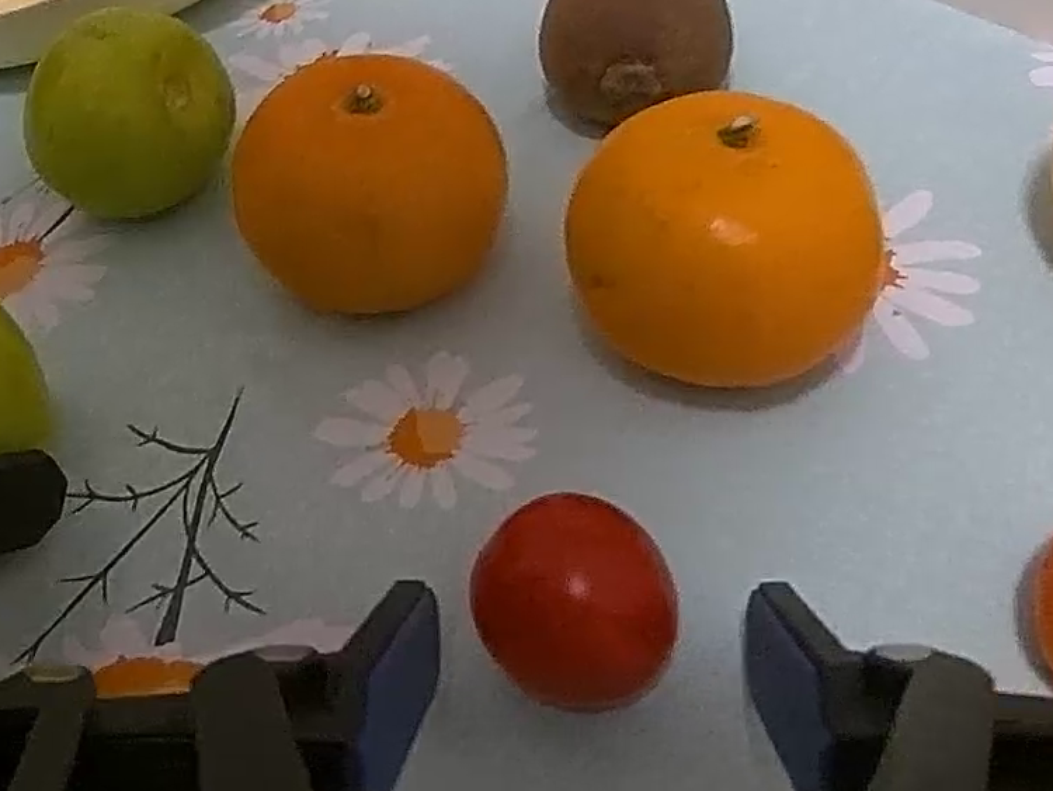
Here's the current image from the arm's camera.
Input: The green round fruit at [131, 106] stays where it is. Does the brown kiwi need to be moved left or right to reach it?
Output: Left.
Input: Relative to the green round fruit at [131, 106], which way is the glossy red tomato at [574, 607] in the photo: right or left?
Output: Right.
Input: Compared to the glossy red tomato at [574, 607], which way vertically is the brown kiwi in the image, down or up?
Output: Up.
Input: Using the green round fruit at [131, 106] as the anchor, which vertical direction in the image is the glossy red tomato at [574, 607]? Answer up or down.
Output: Down.
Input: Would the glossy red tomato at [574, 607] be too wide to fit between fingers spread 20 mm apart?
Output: Yes.
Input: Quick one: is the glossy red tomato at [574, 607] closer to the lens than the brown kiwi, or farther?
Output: Closer.
